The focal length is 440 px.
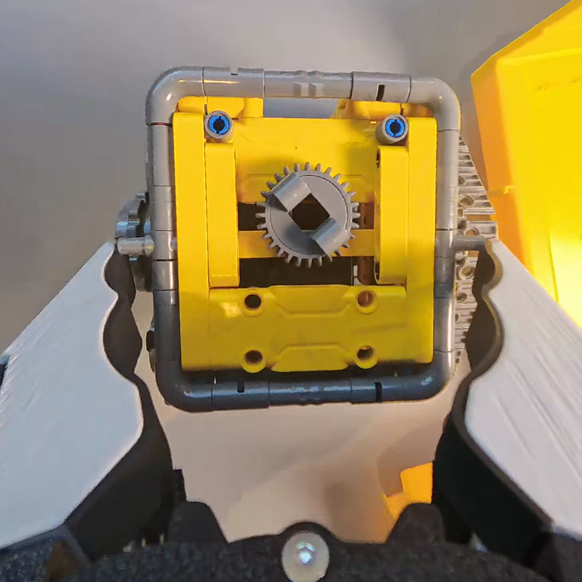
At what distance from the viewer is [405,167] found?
11.7cm

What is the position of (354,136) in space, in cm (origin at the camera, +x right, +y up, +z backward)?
(1.8, 4.4, -12.0)

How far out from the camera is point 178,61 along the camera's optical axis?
24.0cm

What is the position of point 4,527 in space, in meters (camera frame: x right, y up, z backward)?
(-0.037, -0.031, -0.061)

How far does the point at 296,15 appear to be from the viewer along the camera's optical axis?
240 millimetres

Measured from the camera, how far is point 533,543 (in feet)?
0.201

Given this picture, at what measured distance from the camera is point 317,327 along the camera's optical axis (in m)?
0.120

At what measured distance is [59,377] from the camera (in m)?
0.083

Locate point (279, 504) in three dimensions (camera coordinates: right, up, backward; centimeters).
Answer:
(-0.6, -13.2, -28.1)

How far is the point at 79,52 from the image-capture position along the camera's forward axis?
9.29 inches

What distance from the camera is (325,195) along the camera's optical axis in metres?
0.116

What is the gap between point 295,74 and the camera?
0.115m
